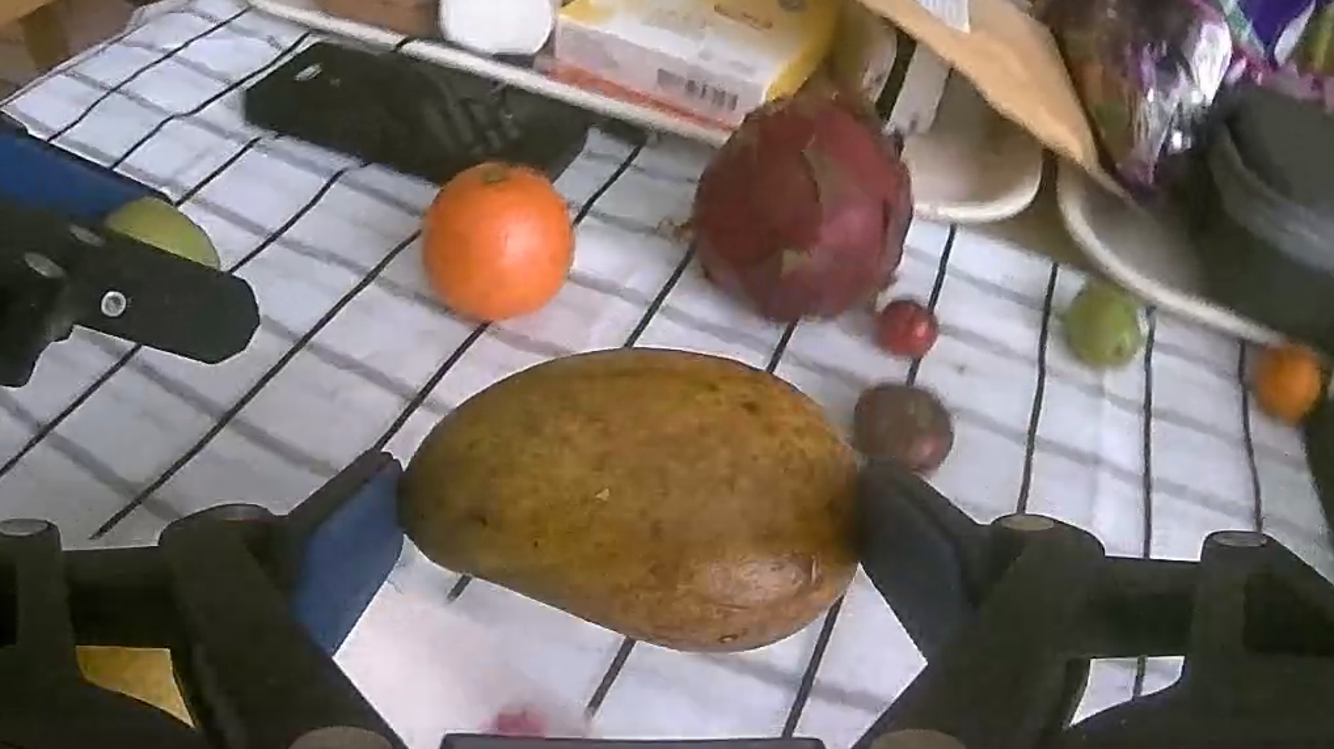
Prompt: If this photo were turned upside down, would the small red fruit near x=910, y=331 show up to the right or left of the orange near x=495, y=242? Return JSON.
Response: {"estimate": "left"}

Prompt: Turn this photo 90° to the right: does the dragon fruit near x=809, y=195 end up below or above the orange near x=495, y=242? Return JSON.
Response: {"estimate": "below"}

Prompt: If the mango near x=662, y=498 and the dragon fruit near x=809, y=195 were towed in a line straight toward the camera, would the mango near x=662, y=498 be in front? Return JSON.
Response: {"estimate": "yes"}

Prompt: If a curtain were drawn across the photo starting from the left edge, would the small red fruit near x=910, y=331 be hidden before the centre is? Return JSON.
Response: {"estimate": "no"}

